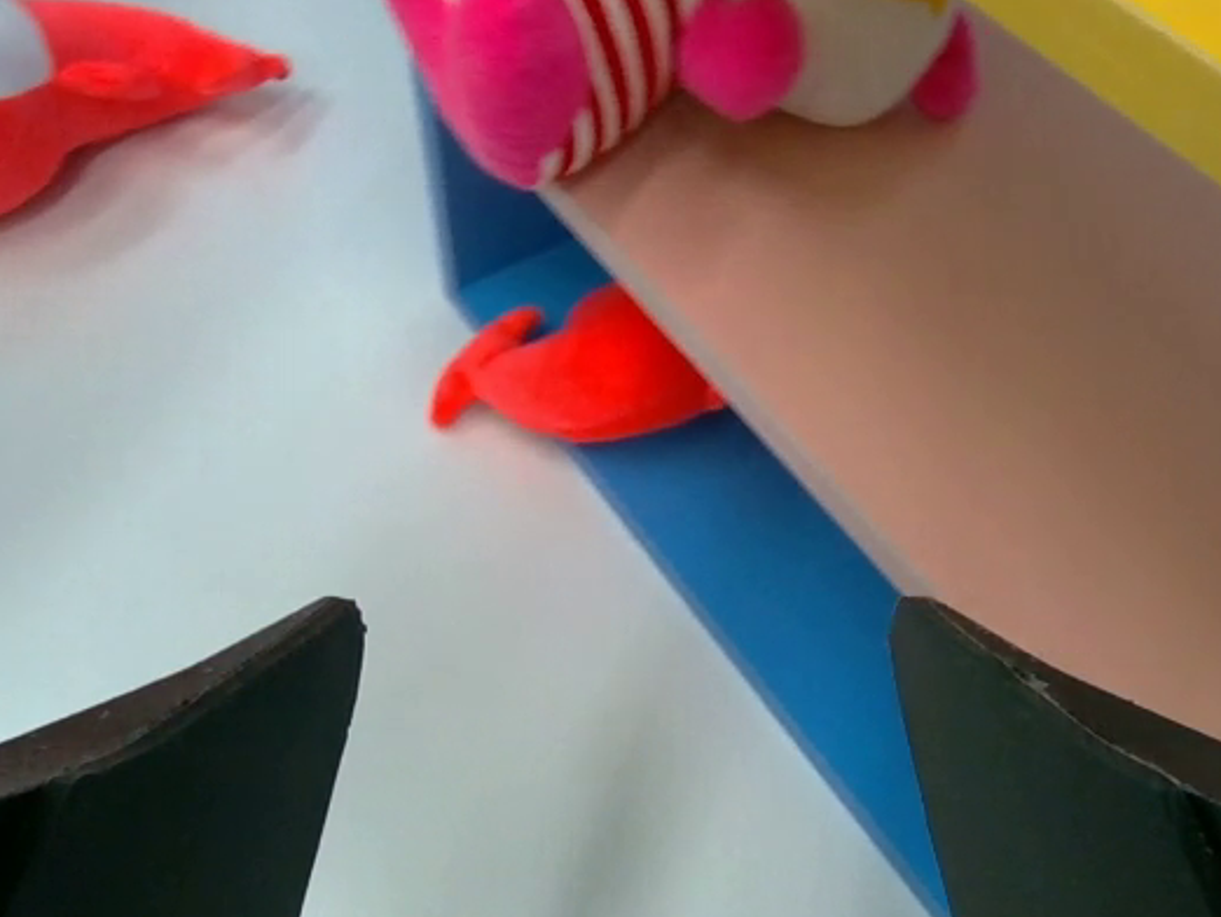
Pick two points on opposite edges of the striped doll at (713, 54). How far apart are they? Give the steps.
Real size ≈ 17.4 cm
Opposite edges: (417, 54), (971, 54)
Size in pixels = 971 - 417 = 554 px
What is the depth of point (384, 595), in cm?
36.0
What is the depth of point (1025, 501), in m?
0.23
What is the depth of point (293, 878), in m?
0.12
